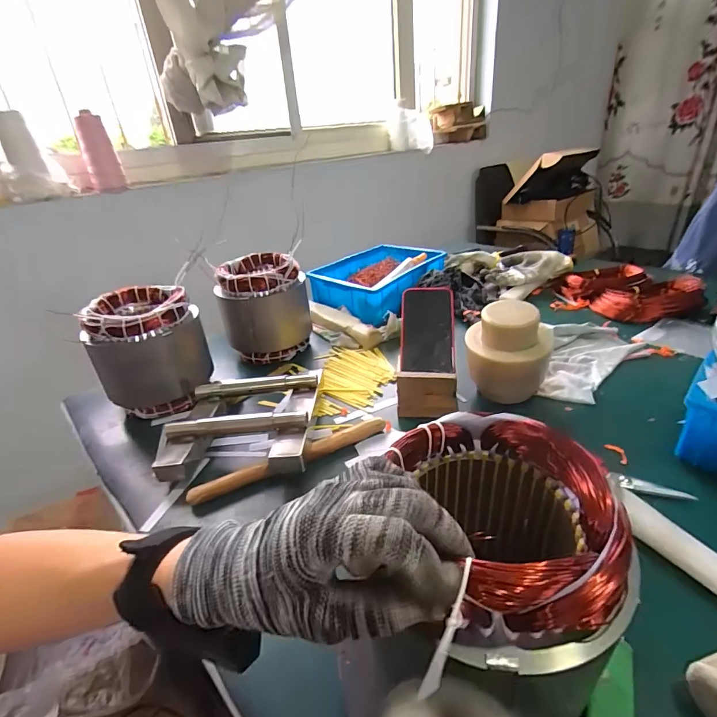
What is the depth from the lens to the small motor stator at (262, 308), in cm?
73.0
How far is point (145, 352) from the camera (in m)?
0.541
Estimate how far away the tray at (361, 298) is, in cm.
92.0
